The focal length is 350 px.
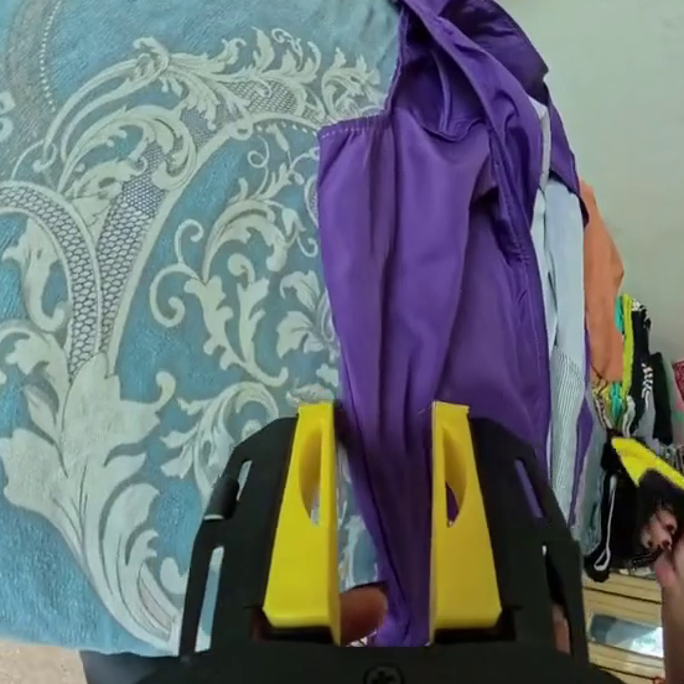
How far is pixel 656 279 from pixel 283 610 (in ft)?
4.619

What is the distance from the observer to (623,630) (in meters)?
0.882

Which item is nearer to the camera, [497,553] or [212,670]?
[212,670]

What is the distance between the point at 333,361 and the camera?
0.662 ft

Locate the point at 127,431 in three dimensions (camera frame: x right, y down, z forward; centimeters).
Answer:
(-8.9, 3.2, 12.6)

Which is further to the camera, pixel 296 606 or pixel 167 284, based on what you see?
pixel 167 284

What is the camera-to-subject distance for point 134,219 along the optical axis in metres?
0.141

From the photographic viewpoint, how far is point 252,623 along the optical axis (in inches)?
2.06

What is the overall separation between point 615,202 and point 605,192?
0.045 metres

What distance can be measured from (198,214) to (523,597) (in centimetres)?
19.1

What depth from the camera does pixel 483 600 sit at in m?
0.052

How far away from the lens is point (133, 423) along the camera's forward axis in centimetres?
12.8

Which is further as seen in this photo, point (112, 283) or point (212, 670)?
point (112, 283)

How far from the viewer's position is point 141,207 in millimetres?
144

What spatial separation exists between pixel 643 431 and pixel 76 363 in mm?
1449

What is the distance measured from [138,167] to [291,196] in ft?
0.286

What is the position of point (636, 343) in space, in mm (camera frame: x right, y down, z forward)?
(824, -40, 772)

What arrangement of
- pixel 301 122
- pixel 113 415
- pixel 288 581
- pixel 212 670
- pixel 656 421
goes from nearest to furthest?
pixel 212 670, pixel 288 581, pixel 113 415, pixel 301 122, pixel 656 421

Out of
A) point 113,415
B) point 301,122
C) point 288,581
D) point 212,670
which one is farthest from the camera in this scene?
point 301,122

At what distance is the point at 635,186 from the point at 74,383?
3.843ft

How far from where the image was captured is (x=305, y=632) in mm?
52

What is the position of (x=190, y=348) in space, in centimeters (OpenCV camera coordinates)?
(-6.8, 0.1, 15.1)

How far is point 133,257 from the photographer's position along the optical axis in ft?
0.456
